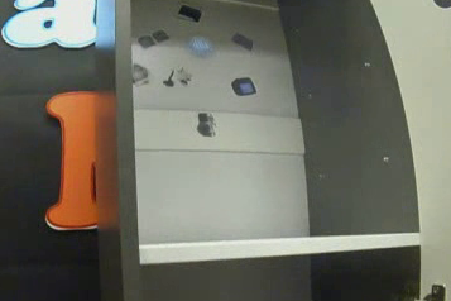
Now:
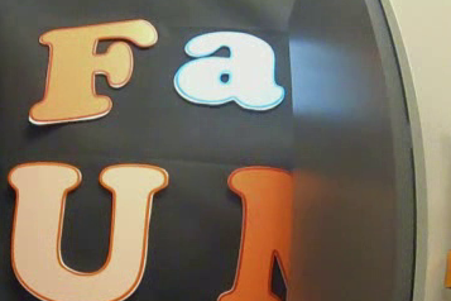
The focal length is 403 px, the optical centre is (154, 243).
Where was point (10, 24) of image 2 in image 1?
out of view
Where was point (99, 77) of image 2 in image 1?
out of view
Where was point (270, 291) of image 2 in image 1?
[92, 200]
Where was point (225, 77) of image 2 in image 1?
[48, 23]
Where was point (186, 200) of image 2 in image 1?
[10, 129]
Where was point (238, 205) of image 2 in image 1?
[56, 127]
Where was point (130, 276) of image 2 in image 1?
out of view
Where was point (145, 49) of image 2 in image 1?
out of view
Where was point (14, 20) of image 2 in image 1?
out of view
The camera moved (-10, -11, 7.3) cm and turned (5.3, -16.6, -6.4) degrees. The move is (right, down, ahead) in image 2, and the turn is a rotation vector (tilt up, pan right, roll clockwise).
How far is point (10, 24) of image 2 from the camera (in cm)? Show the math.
In image 1: out of view, so can't triangulate
Depth ≈ 86.7 cm
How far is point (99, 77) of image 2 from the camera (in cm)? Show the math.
In image 1: out of view, so can't triangulate
Depth ≈ 82.8 cm
